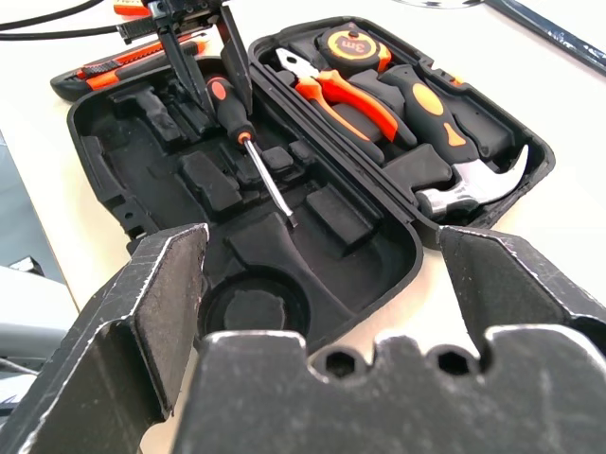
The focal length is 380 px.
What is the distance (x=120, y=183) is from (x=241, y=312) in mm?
117

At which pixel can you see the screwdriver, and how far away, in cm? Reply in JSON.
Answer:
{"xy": [248, 137], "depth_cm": 25.9}

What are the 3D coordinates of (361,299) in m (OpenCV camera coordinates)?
(0.035, 0.043, 0.215)

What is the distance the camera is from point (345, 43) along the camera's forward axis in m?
0.337

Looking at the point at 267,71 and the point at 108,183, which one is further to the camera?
the point at 267,71

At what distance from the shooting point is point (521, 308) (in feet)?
0.222

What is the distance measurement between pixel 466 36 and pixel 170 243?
45.5cm

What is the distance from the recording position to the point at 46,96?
0.317m

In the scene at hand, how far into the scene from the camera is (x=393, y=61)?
341 mm

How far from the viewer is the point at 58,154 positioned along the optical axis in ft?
0.915

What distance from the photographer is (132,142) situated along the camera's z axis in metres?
0.278

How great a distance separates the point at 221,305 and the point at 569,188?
0.897 feet

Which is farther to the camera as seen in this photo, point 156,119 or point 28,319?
point 28,319

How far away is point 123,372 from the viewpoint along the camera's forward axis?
0.061 metres

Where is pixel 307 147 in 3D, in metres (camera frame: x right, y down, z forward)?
(0.005, -0.055, 0.266)

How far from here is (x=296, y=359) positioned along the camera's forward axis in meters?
0.051

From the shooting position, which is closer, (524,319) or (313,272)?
(524,319)

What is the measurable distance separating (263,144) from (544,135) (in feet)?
0.799
